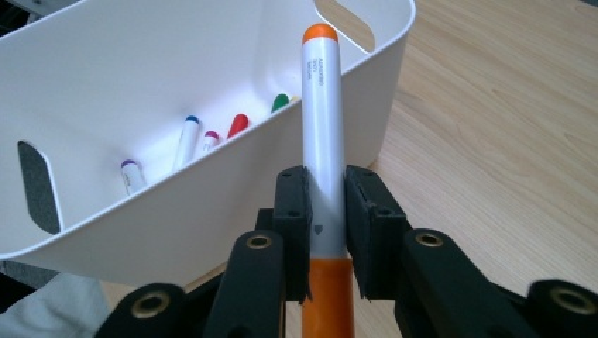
Please compare the orange marker located at (322, 134) and the spot at pixel (514, 113) and say which is nearer to the camera.
Options: the orange marker located at (322, 134) | the spot at pixel (514, 113)
the orange marker located at (322, 134)
Which one's further back, the spot at pixel (332, 303) or the spot at pixel (98, 30)?
Options: the spot at pixel (332, 303) | the spot at pixel (98, 30)
the spot at pixel (98, 30)
Which is closer: the spot at pixel (505, 179), the spot at pixel (270, 199)?
Options: the spot at pixel (505, 179) | the spot at pixel (270, 199)
the spot at pixel (270, 199)
Which is nearer to us in this shot, the spot at pixel (72, 19) or the spot at pixel (361, 269)?
Options: the spot at pixel (72, 19) | the spot at pixel (361, 269)
the spot at pixel (361, 269)
How far do you reckon the spot at pixel (514, 113) is from the spot at pixel (361, 269)?
Options: 594 millimetres | 305 millimetres | 1156 millimetres
305 millimetres
